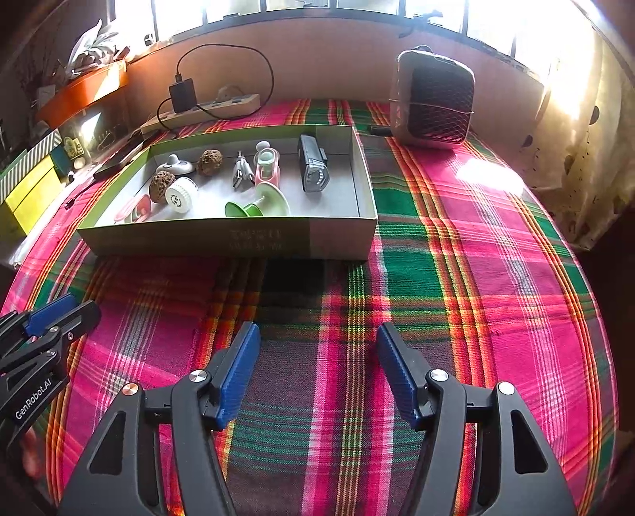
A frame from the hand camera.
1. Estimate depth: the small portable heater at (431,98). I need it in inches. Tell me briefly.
8.4in or so.
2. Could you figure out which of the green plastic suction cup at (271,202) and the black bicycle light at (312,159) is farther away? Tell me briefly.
The black bicycle light lies farther out.
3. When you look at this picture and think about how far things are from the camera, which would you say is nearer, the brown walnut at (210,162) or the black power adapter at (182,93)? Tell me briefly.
The brown walnut is closest.
